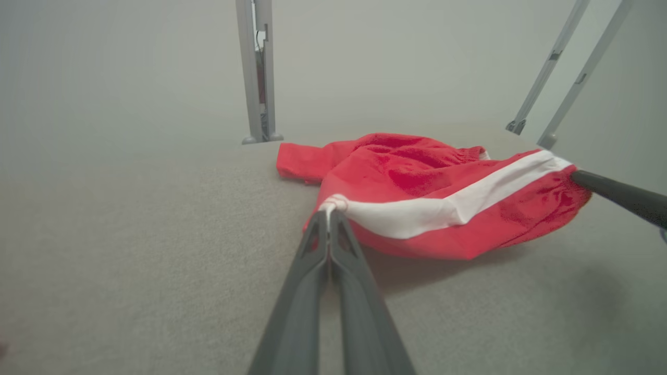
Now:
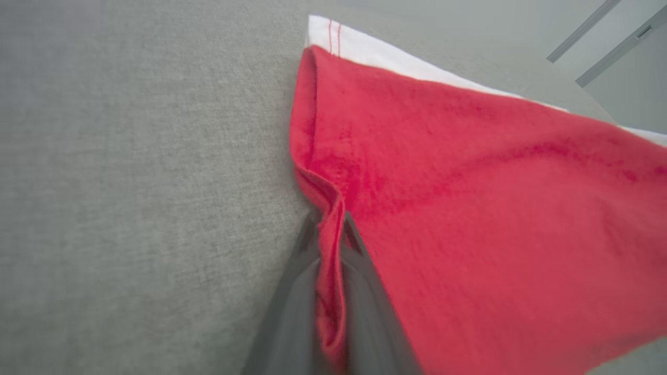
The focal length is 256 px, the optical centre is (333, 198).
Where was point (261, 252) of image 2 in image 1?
[297, 236]
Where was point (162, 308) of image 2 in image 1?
[269, 250]
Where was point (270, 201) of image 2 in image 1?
[299, 221]
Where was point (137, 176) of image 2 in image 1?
[256, 219]
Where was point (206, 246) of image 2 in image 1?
[279, 235]
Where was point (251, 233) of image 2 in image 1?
[293, 231]
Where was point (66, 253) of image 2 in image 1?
[240, 239]
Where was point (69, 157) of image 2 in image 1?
[235, 216]
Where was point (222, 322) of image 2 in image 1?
[287, 253]
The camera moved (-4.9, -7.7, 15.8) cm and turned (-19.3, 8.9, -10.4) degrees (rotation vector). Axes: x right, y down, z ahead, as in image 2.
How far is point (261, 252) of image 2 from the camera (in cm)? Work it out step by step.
Same point in image 1: (297, 236)
Lens distortion: small
Corrected for the turn = (297, 236) rotated by (19.3, -8.9, 10.4) degrees = (256, 138)
Shift in y = 138 − 252 = -114 px
Pixels from centre = 138 − 198 = -60 px
Depth = (focal length × move down − pixels from centre × move ahead) ÷ shift = (256 × (-7.7) − (-60) × 15.8) ÷ (-114) = (-1971.2 − (-948)) ÷ (-114) = -1023.2 ÷ (-114) = 9.0 cm
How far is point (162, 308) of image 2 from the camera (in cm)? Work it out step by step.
Same point in image 1: (269, 250)
Lens distortion: small
Corrected for the turn = (269, 250) rotated by (19.3, -8.9, 10.4) degrees = (224, 147)
Shift in y = 147 − 308 = -161 px
Pixels from centre = 147 − 198 = -51 px
Depth = (focal length × move down − pixels from centre × move ahead) ÷ shift = (256 × (-7.7) − (-51) × 15.8) ÷ (-161) = (-1971.2 − (-805.8)) ÷ (-161) = -1165.4 ÷ (-161) = 7.2 cm
